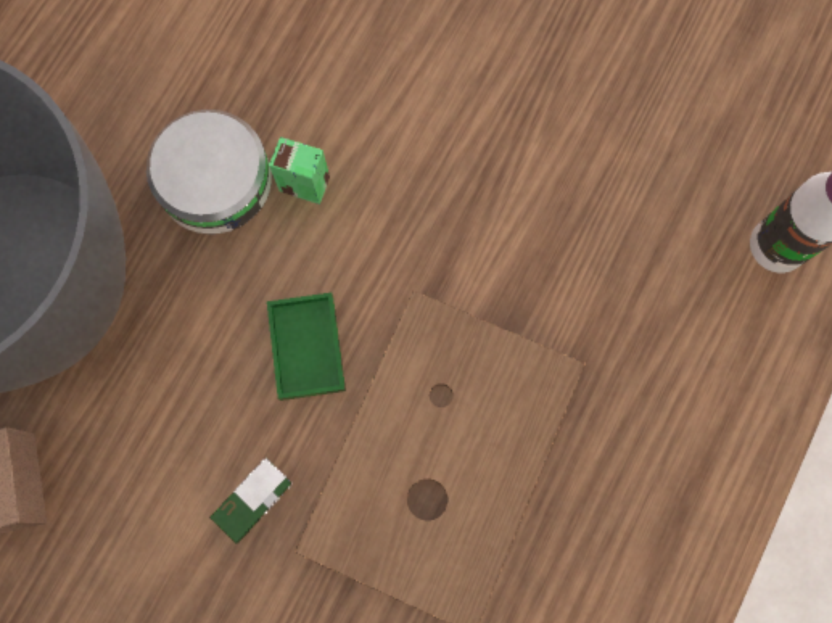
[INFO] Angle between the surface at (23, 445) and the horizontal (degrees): 90
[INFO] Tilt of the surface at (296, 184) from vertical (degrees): 0
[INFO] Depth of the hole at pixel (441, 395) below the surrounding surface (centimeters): 0.8
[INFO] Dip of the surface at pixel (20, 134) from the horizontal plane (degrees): 78
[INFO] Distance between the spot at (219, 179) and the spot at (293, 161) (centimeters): 5.7
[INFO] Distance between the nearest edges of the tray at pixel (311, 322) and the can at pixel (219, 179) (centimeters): 6.2
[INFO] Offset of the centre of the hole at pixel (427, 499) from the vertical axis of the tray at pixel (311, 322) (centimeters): 13.7
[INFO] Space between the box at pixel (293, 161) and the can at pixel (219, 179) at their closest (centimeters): 0.7
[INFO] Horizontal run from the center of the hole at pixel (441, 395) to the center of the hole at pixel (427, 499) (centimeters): 7.1
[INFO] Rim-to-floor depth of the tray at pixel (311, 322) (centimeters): 0.8
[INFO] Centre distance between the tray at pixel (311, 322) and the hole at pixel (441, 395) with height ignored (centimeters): 10.2
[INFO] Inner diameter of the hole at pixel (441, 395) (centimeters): 1.7
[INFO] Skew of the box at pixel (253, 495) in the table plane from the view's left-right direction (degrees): 48
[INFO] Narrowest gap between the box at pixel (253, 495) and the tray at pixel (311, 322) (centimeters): 4.1
